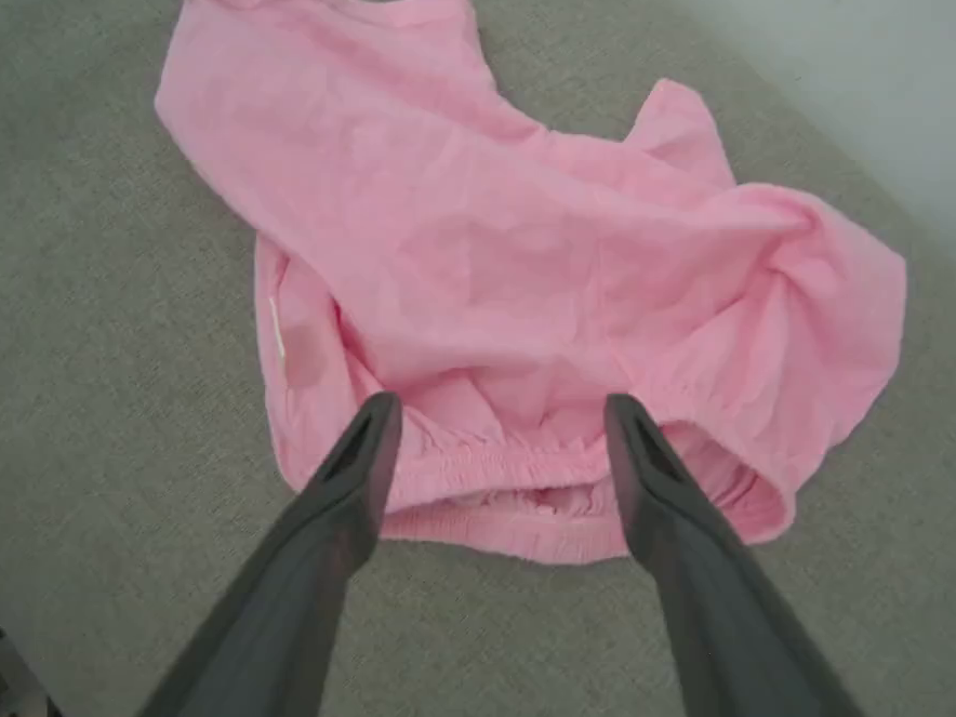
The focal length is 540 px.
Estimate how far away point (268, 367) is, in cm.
22.0
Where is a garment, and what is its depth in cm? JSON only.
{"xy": [519, 269], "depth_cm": 23.5}
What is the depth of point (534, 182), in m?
0.240
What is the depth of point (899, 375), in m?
0.272
